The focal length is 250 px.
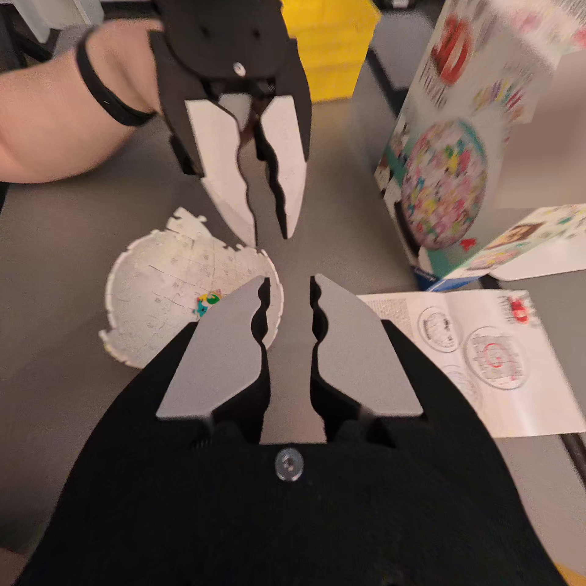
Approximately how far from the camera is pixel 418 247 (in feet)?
0.931

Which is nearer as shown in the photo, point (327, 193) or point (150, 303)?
point (150, 303)

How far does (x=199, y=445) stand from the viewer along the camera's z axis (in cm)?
6.1

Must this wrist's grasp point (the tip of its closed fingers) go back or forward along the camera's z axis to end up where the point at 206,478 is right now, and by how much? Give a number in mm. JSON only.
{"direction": "back", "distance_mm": 97}

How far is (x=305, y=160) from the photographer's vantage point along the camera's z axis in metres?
0.179

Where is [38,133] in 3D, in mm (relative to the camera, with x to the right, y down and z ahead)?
(-276, -172, 266)

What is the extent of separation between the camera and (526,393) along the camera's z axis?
0.250 m

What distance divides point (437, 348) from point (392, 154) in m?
0.239

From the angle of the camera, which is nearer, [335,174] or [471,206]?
[471,206]

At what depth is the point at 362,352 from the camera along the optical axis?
0.267 feet

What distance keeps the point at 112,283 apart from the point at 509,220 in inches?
11.30

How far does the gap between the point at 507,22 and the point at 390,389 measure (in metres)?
0.248

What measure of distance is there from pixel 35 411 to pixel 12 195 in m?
0.286

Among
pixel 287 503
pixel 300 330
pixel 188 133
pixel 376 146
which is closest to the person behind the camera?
pixel 287 503

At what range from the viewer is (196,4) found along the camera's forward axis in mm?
132

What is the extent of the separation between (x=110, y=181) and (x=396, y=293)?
407mm

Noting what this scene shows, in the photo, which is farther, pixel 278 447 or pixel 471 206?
pixel 471 206

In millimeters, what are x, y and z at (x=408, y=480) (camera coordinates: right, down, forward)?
(22, 36, 48)

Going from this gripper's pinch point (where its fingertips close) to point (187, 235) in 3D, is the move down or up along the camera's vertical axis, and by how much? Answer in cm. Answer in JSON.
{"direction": "up", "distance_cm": 4.5}

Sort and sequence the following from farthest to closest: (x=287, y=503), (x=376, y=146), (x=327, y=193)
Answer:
(x=376, y=146) → (x=327, y=193) → (x=287, y=503)

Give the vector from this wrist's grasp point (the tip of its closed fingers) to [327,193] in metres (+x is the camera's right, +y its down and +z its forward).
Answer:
(0.050, -0.133, 0.201)

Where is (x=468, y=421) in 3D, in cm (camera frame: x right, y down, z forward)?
(4.4, 3.2, 6.1)

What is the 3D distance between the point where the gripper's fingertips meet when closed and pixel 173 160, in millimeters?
332

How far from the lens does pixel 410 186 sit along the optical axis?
28.4 cm

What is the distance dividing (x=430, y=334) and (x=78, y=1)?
111.71 inches

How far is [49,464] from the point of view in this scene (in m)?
0.216

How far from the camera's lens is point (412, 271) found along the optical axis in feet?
0.992
